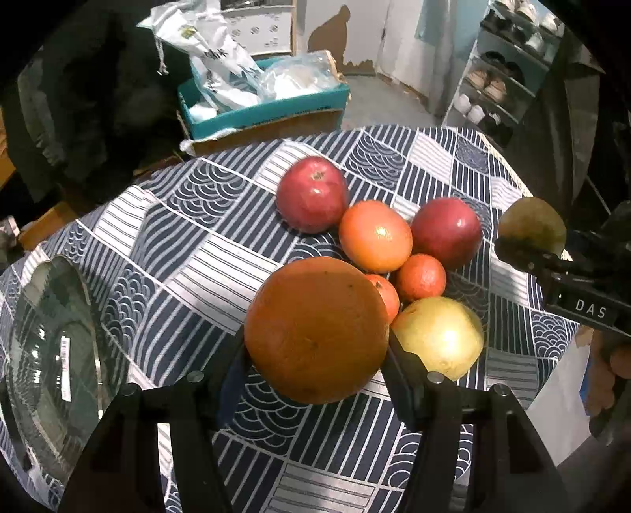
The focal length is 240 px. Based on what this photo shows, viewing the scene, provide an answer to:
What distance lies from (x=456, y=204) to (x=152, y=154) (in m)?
0.793

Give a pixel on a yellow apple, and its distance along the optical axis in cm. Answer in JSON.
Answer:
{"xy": [440, 337], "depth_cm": 14.0}

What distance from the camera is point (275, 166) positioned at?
251 millimetres

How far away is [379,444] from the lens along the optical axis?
14.3cm

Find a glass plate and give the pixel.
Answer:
(55, 355)

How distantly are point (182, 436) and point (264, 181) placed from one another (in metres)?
0.246

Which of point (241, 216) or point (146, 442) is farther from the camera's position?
point (241, 216)

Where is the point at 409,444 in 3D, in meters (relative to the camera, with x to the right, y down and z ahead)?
(0.074, 0.138, 0.138)

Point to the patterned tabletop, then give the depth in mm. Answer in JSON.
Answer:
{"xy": [221, 245], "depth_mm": 212}

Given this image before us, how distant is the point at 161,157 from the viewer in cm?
58.1

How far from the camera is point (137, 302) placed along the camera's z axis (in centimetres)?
16.5

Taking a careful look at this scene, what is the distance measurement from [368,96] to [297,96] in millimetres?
1115

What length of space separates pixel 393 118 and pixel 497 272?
116.3 centimetres

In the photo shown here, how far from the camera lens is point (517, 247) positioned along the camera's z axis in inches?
4.74

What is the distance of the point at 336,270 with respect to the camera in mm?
93

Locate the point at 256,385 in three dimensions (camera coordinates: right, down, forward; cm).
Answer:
(-4.2, 8.9, 16.1)

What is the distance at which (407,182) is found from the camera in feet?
0.932

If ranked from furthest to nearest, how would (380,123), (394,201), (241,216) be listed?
(380,123) > (394,201) > (241,216)

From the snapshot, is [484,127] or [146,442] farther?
[484,127]

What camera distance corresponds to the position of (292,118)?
0.429 metres
